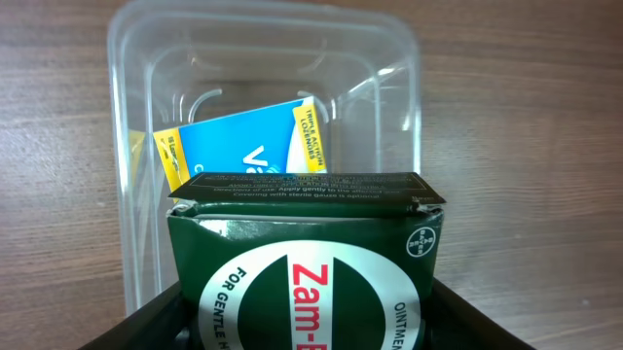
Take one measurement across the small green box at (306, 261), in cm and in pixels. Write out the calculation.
Real size ≈ 5.9 cm
Endpoints: (176, 261), (434, 261)
Size in pixels = 434 - 176 = 258 px
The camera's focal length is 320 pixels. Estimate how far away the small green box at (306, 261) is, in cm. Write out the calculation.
Distance = focal length · real size / size in pixels = 320 · 5.9 / 258 = 7.3 cm
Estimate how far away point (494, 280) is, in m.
0.288
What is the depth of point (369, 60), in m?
0.247
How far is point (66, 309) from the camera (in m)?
0.213
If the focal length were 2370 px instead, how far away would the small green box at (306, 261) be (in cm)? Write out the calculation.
Distance = focal length · real size / size in pixels = 2370 · 5.9 / 258 = 54.2 cm
